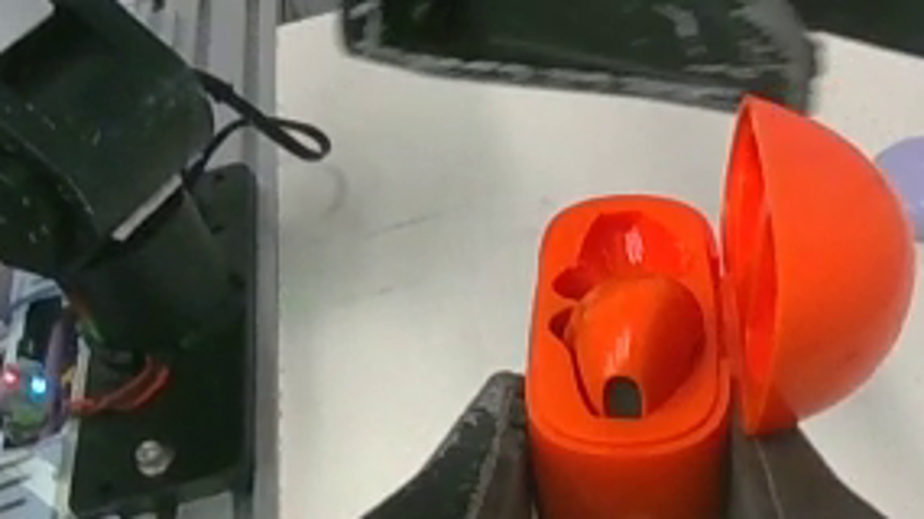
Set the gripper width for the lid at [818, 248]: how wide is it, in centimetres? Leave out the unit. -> 1.9
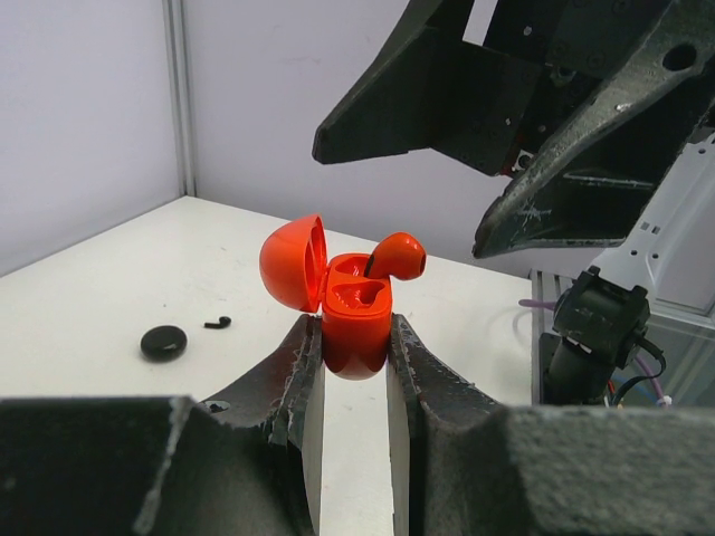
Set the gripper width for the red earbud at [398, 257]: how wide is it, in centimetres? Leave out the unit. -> 1.8
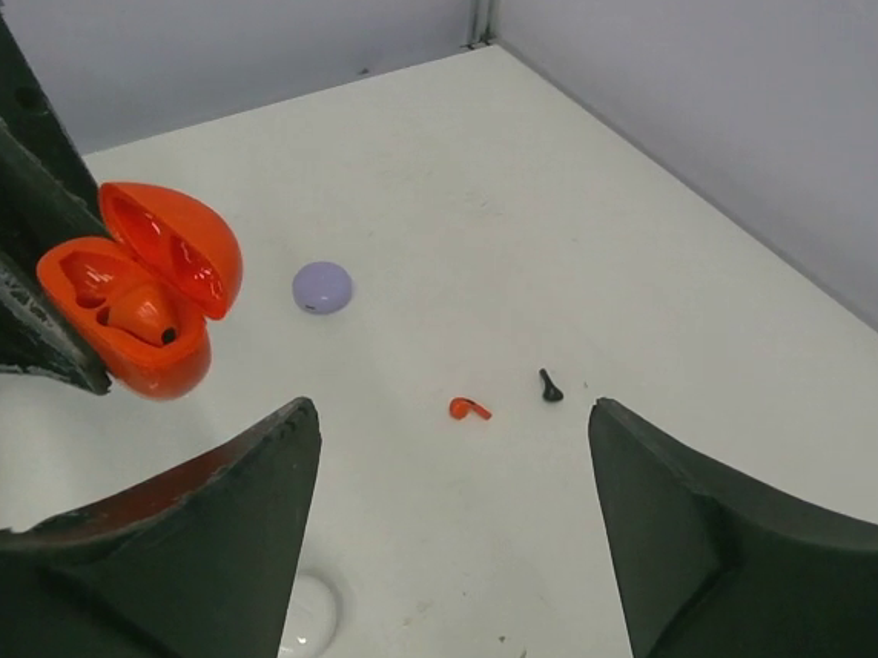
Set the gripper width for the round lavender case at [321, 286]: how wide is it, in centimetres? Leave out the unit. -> 5.0
